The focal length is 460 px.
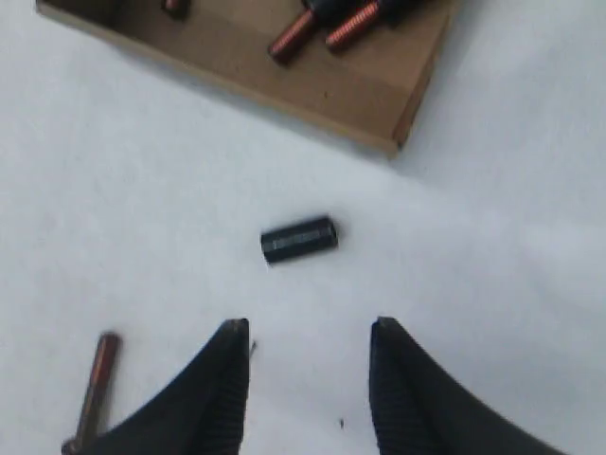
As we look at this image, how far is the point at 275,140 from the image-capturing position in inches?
8.94

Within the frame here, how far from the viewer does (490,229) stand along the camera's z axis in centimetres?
22.0

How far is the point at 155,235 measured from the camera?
0.781 feet

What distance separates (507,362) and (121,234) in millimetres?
201

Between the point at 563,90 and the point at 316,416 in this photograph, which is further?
the point at 316,416

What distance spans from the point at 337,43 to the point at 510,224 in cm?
11.7

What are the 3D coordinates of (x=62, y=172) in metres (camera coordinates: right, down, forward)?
(-0.127, -0.018, 0.241)

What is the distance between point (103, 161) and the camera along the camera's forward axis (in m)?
0.238

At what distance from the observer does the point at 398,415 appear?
0.092 metres

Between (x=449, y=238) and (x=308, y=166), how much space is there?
0.249 ft

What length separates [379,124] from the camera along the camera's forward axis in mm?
221

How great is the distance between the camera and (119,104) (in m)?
0.234

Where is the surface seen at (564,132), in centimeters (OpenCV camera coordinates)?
(11.6, -3.4, 21.2)

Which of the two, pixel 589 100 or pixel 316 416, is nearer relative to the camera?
pixel 589 100

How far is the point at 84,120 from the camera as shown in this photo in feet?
0.777

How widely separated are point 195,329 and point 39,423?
0.345 feet

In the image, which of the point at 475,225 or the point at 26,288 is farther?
the point at 26,288

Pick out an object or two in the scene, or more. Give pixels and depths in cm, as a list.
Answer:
- sleeve (300,239): 22.4 cm
